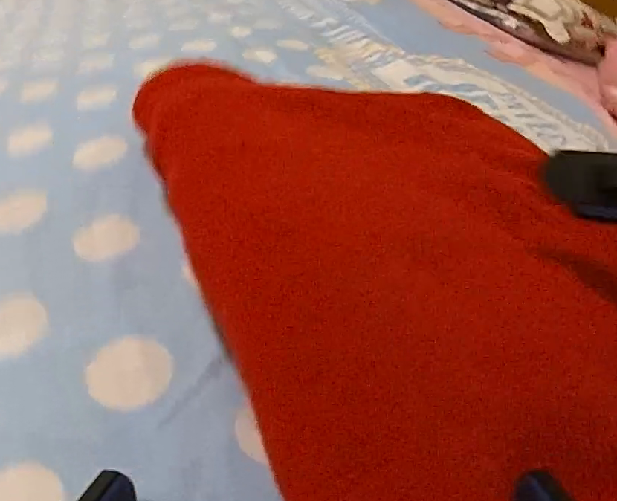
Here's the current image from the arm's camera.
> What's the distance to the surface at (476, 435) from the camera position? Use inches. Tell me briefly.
From the lens, the surface at (476, 435) is about 4.4 in away.
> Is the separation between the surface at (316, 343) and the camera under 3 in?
no
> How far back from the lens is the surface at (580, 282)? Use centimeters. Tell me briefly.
Measured from the camera, the surface at (580, 282) is 15.1 cm away.
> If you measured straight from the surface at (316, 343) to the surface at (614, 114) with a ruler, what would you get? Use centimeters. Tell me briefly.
A string stretched from the surface at (316, 343) to the surface at (614, 114) would measure 67.9 cm.
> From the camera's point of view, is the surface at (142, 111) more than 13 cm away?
yes
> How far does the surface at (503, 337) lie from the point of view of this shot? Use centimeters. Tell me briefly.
The surface at (503, 337) has a depth from the camera of 13.4 cm.
